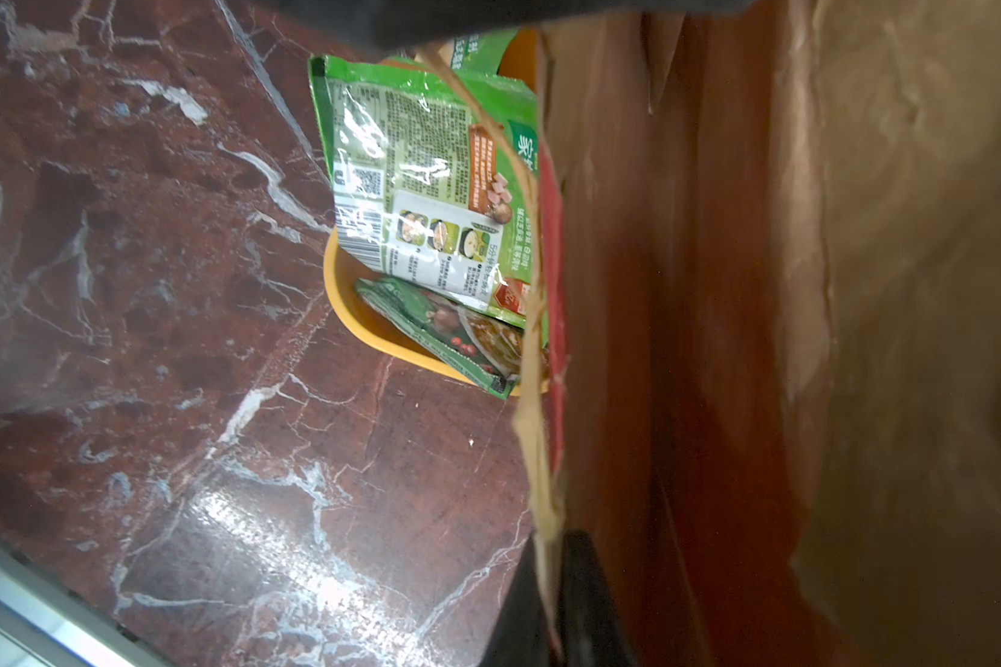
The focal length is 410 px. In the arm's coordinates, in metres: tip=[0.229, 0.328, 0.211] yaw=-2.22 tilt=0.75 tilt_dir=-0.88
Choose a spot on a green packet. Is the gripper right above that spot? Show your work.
Green packet: pixel (426, 188)
Where the gripper would land: (497, 468)
Offset right in the image ≈ -0.053 m
Offset up in the image ≈ 0.144 m
Image right, in the arm's axes = (cos(yaw), sin(yaw)) = (cos(-2.22), sin(-2.22)) = (-0.605, -0.797)
Image up, in the arm's axes = (-sin(yaw), cos(yaw)) = (0.797, -0.605)
Move = offset right · image right + offset up · image up = -0.053 · (-0.605, -0.797) + 0.144 · (0.797, -0.605) = (0.147, -0.045) m
Target = tip + move = (0.229, 0.328) + (0.147, -0.045) = (0.376, 0.283) m
Length of the move = √(0.147² + (-0.045)²) = 0.154 m
Lined up (within 0.02 m)? 0.154 ≥ 0.02, so no
